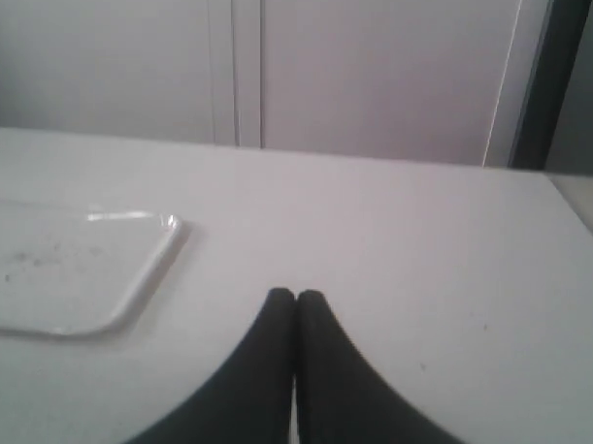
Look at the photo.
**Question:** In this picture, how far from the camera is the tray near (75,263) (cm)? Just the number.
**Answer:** 46.8

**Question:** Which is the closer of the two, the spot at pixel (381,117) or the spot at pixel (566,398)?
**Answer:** spot at pixel (566,398)

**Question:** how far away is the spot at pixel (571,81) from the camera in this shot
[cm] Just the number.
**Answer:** 92.7

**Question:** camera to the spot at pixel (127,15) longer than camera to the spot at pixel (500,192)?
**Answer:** yep

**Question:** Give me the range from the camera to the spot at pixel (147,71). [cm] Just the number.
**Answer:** 111.7

